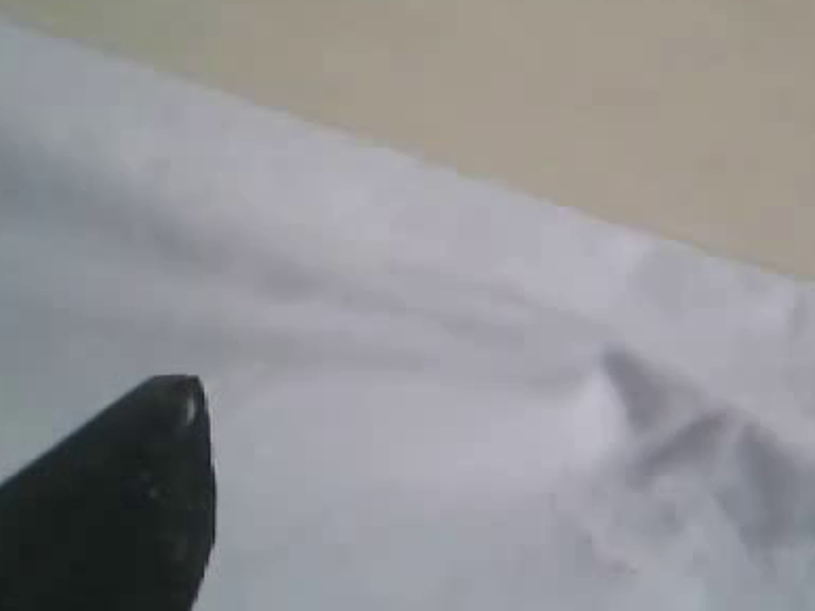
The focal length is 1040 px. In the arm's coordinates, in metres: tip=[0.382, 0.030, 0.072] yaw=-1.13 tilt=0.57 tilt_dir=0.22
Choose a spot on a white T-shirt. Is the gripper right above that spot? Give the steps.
White T-shirt: at (651, 416)
Going straight down, the gripper lands at: (441, 414)
Gap right in the picture ≈ 0.045 m
Gap up in the picture ≈ 0.000 m
Picture right, in the arm's axes = (cos(yaw), sin(yaw)) = (cos(-1.13), sin(-1.13)) = (0.427, -0.904)
Picture up, in the arm's axes = (-sin(yaw), cos(yaw)) = (0.904, 0.427)
Move = gap right · picture right + gap up · picture up = 0.045 · (0.427, -0.904) + 0.000 · (0.904, 0.427) = (0.019, -0.041) m
Target = tip + move = (0.382, 0.030) + (0.019, -0.041) = (0.401, -0.011) m
Distance to move = √(0.019² + (-0.041)²) = 0.045 m
Lined up (within 0.02 m)? 0.045 ≥ 0.02, so no
